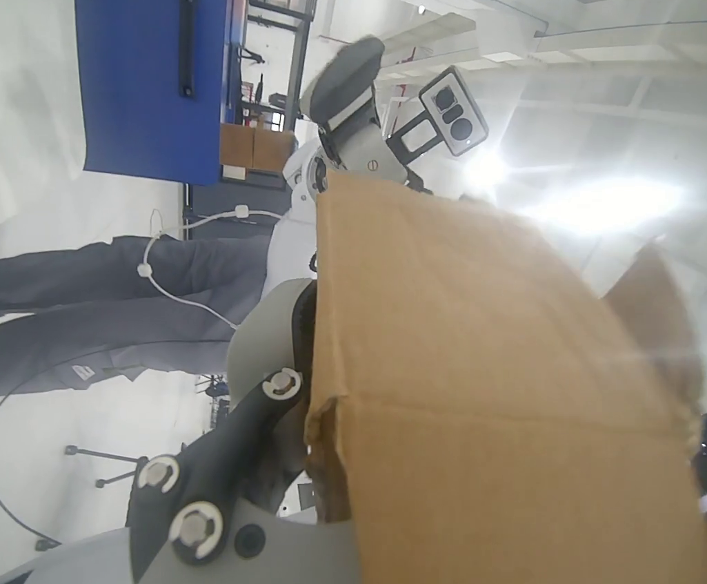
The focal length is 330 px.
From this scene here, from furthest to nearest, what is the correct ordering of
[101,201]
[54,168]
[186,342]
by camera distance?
[101,201], [186,342], [54,168]

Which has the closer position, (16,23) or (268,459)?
(268,459)

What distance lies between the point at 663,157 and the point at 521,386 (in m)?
6.034

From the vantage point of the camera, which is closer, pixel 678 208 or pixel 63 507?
pixel 63 507

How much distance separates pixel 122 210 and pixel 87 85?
2.352 meters

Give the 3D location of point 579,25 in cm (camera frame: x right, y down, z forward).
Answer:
(311.7, -366.6, 464.2)

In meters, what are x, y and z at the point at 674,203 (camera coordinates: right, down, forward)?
(4.072, -1.127, 4.303)

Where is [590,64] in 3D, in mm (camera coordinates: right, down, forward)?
(3336, -3191, 4791)

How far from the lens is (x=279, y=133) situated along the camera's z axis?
71.2cm

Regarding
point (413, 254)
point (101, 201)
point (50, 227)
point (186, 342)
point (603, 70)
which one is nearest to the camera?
point (413, 254)

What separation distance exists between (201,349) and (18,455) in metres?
1.213

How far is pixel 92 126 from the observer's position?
0.462m

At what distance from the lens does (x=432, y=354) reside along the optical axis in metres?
0.071

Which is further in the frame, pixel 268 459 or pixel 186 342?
pixel 186 342

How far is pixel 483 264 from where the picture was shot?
0.314 ft

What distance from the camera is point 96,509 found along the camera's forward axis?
178.8 cm

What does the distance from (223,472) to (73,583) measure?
1.392ft

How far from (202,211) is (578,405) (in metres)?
4.523

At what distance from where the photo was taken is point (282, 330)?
0.096 m

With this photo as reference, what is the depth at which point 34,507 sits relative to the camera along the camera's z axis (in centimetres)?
123.4

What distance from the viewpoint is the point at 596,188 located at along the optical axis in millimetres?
5035

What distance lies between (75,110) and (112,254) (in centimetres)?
62.9

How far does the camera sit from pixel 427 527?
1.95 inches
